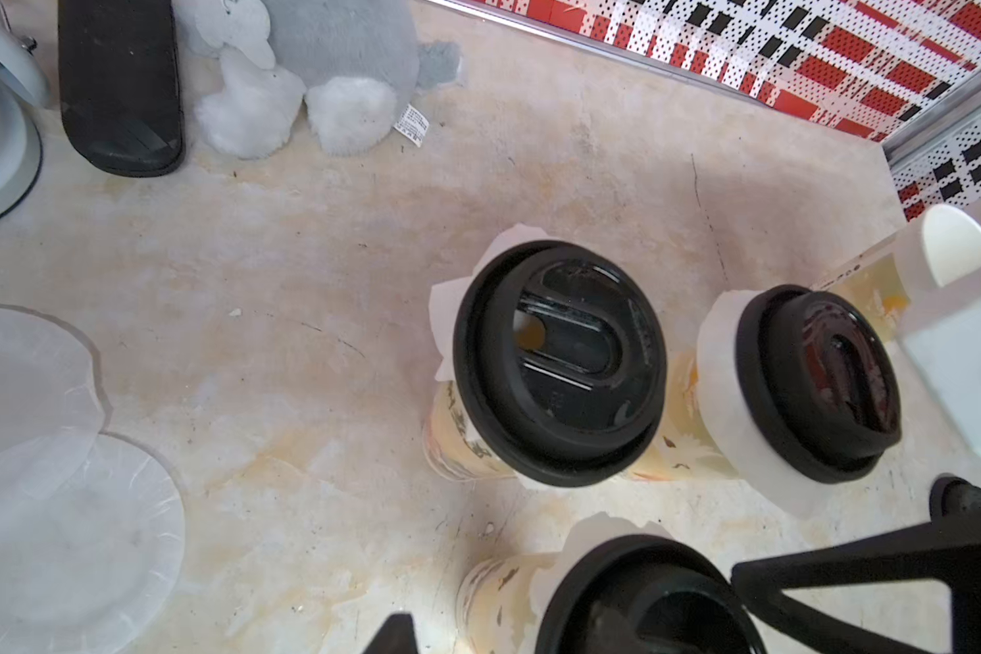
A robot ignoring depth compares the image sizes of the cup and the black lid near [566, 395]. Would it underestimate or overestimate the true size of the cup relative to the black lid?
underestimate
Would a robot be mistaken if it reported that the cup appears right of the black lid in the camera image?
no
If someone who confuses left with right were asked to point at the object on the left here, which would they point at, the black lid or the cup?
the cup
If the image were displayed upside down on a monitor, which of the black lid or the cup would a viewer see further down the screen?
the cup
